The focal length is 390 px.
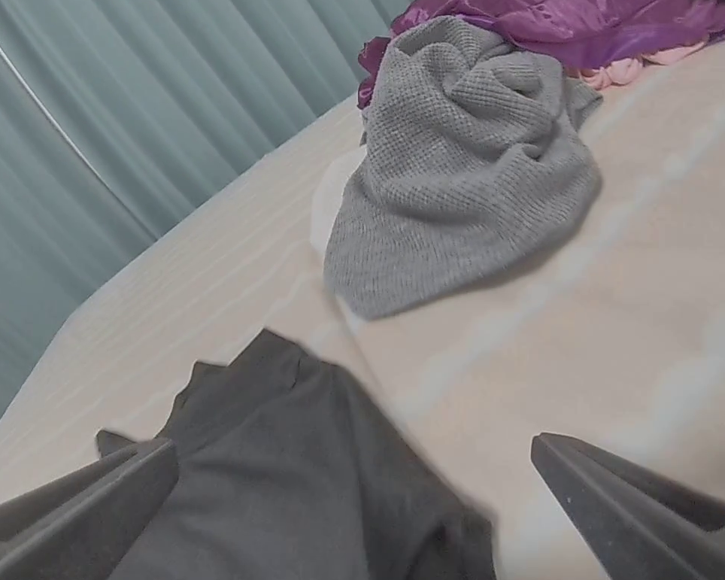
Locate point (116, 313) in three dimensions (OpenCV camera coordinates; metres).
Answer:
(-0.478, 0.054, 0.681)

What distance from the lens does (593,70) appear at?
260mm

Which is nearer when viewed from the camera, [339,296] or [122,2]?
[339,296]

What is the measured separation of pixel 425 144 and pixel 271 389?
0.160m

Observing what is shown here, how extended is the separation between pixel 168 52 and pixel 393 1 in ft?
2.730

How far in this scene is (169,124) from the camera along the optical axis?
1.211 metres

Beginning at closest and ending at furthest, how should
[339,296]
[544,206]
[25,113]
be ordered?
[544,206] → [339,296] → [25,113]

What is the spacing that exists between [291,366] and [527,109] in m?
0.184

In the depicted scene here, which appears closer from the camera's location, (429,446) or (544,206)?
(429,446)

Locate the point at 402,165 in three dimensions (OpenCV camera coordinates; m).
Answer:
(0.023, -0.069, 0.210)

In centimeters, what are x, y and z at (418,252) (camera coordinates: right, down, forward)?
(3.0, -2.0, 20.5)

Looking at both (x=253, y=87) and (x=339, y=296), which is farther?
(x=253, y=87)

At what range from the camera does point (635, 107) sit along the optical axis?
0.222 metres

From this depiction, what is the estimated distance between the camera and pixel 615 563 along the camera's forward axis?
0.061m

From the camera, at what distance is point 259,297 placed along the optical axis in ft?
1.094

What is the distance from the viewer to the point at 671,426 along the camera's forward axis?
4.00 inches

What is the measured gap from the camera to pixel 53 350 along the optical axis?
90.3 cm

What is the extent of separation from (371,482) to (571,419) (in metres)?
0.075

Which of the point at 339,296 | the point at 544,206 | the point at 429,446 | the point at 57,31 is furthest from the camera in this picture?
the point at 57,31

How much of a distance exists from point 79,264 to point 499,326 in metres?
1.749

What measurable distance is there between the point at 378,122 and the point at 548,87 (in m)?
0.118

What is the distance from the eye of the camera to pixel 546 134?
7.41 inches

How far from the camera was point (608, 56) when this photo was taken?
0.825 feet
